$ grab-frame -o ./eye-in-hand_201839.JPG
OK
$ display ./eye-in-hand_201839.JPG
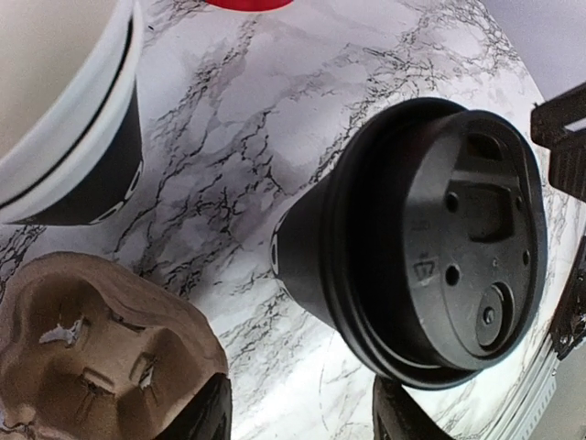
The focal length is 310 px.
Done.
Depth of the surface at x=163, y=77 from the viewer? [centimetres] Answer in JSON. {"result_cm": 16.3}
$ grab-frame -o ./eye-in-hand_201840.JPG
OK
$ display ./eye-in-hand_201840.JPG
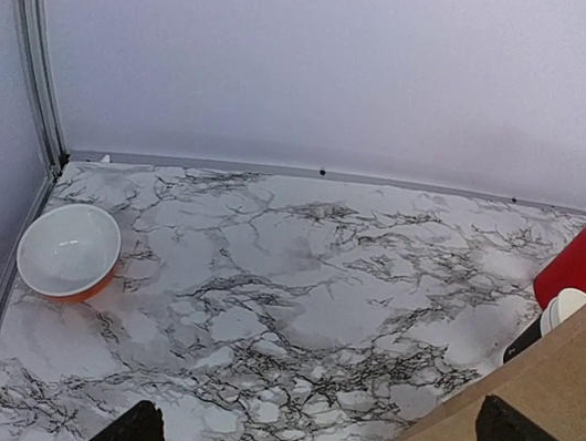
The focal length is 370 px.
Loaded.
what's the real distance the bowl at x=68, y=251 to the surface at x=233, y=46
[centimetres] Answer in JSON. {"result_cm": 31.7}
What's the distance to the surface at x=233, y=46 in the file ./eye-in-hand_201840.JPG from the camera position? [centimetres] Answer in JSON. {"result_cm": 44.2}
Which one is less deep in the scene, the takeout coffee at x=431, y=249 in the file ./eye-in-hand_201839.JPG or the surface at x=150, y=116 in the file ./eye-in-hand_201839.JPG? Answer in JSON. {"result": "takeout coffee at x=431, y=249 in the file ./eye-in-hand_201839.JPG"}
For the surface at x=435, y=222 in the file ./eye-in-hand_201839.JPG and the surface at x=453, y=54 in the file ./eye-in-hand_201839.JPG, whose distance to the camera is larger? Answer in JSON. {"result": "surface at x=453, y=54 in the file ./eye-in-hand_201839.JPG"}
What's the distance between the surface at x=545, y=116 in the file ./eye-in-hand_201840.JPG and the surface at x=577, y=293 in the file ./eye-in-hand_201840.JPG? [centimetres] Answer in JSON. {"result_cm": 35.7}
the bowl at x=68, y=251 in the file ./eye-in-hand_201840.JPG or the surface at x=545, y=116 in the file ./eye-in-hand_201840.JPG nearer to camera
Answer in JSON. {"result": "bowl at x=68, y=251 in the file ./eye-in-hand_201840.JPG"}
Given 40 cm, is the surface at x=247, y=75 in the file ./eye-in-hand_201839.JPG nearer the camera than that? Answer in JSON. {"result": true}
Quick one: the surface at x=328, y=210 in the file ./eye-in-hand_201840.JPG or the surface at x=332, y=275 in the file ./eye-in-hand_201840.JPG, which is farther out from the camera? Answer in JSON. {"result": "surface at x=328, y=210 in the file ./eye-in-hand_201840.JPG"}
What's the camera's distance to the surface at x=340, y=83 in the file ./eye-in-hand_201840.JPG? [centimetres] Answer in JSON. {"result_cm": 49.3}
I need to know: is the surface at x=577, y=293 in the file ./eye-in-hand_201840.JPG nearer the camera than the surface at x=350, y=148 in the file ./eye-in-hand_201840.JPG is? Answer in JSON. {"result": true}
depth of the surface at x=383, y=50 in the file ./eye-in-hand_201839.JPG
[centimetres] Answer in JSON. {"result_cm": 22.5}
